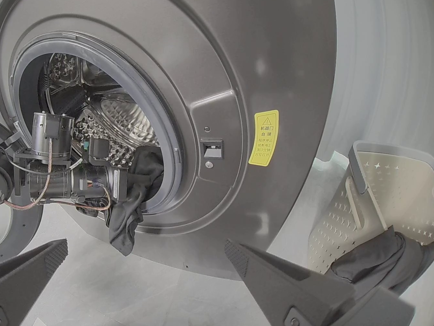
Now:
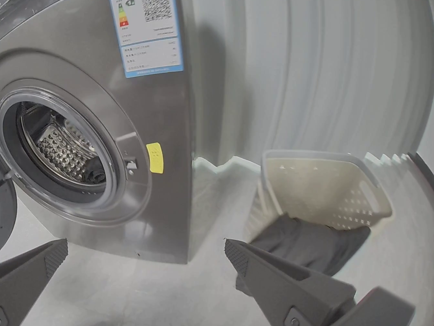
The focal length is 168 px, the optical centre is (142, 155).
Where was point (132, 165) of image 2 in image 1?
[214, 153]
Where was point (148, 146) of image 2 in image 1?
[257, 116]
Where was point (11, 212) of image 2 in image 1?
[35, 208]
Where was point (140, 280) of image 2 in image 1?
[184, 295]
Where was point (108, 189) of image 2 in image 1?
[165, 186]
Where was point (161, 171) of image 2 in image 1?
[265, 163]
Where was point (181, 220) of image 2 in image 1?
[264, 235]
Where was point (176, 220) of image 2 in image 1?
[257, 235]
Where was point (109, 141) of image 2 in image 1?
[179, 111]
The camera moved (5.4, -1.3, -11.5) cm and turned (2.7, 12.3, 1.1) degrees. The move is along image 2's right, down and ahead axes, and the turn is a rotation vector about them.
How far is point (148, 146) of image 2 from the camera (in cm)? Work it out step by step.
Same point in image 1: (257, 116)
Lens distortion: too large to triangulate
Depth: about 24.8 cm
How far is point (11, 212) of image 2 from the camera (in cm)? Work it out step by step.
Same point in image 1: (35, 208)
Lens distortion: too large to triangulate
Depth: about 42.7 cm
